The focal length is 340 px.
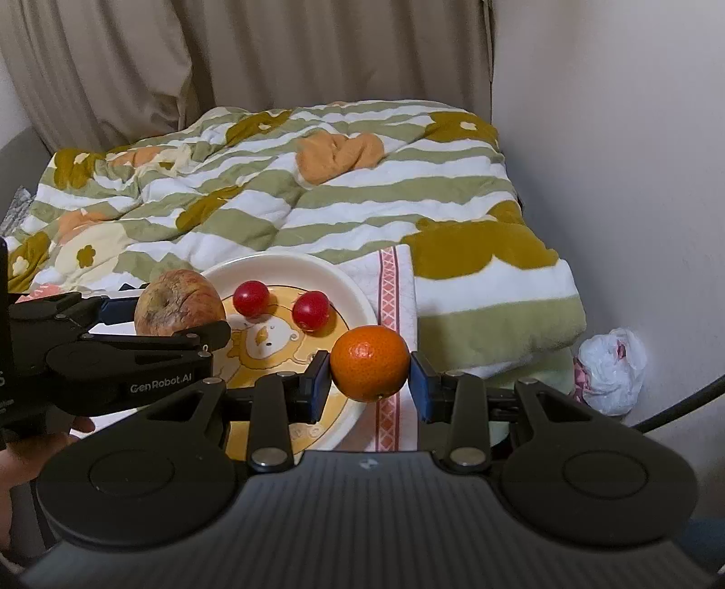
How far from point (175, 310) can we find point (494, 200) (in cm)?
57.4

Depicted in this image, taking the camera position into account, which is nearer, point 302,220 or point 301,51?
point 302,220

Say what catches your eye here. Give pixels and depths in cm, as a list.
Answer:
- orange mandarin (369, 363): 12.4 cm
- crumpled plastic bag (611, 371): 46.4 cm
- apple (179, 303): 20.2 cm

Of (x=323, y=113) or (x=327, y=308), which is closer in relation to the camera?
(x=327, y=308)

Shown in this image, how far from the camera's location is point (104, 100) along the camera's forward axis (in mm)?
948

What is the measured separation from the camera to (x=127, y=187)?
827 mm

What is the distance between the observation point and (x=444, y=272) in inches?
16.92

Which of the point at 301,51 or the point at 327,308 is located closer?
the point at 327,308

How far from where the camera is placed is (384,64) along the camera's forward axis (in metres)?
1.088

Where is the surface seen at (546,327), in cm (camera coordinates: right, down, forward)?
(22.2, 5.6, 37.5)

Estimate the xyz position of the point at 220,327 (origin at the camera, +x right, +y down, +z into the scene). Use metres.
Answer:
(-0.099, 0.031, 0.213)

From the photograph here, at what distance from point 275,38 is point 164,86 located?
45.8 cm

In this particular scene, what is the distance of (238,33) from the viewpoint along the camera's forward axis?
944 mm

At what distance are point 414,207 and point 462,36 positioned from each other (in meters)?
0.854

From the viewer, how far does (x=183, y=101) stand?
1035 mm

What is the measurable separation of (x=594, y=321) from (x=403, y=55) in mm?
1094

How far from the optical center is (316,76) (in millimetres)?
1124

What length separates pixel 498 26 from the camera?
787 mm
